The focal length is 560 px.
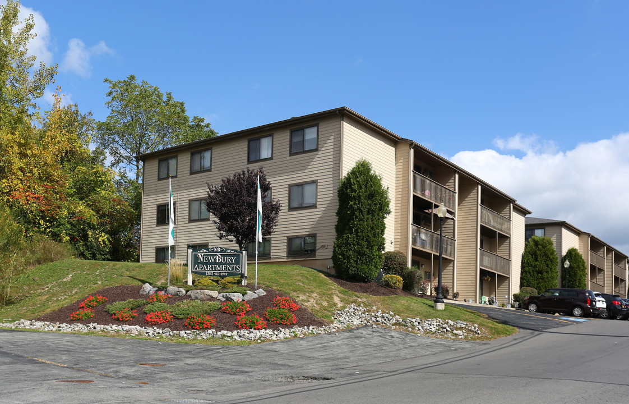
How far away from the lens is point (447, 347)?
52.5 feet

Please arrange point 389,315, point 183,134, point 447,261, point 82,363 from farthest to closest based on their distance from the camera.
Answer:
point 183,134 → point 447,261 → point 389,315 → point 82,363

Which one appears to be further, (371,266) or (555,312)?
(555,312)

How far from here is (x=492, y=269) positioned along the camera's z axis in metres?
37.9

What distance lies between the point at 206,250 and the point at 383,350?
836cm

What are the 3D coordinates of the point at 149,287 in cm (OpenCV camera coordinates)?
(-597, 309, 2014)

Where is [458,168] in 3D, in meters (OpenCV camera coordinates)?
(9.02, -2.08, 34.81)

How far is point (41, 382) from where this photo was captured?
29.0 ft

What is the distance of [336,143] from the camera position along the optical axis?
2734cm

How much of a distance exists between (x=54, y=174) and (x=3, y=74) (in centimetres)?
648

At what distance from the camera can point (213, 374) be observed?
435 inches

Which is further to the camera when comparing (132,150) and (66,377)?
(132,150)

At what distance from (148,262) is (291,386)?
26.1 m

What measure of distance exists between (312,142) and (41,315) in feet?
48.1

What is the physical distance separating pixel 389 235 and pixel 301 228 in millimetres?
4895

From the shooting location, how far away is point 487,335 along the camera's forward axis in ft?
61.0

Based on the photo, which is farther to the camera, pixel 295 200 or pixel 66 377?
pixel 295 200

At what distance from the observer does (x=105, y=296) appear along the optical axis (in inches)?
787

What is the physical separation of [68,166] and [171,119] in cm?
1101

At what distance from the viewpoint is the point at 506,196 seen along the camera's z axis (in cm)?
4075

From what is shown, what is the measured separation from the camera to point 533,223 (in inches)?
2062

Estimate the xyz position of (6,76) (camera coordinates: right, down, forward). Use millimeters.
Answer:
(-18353, -7498, 33188)

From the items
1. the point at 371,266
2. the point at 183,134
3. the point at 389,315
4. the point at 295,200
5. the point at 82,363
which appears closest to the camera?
the point at 82,363
